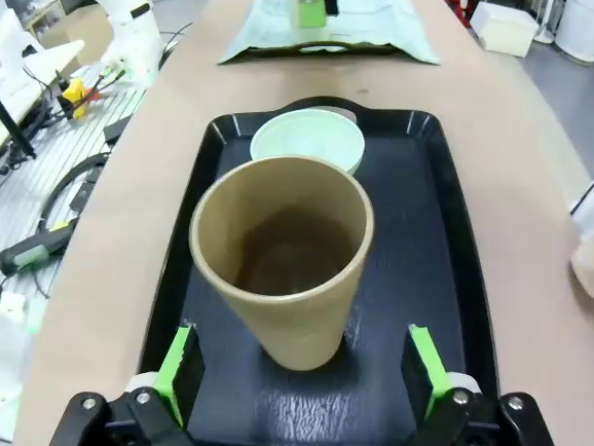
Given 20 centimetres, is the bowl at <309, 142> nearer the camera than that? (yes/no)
no
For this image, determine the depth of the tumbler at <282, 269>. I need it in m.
It's about 0.26 metres away.
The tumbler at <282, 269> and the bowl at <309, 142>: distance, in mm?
Estimated: 172 millimetres.
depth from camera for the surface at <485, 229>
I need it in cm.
Depth: 35 centimetres.
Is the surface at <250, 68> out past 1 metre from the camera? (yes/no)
no
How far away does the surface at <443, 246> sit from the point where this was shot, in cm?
Maybe 35 centimetres.
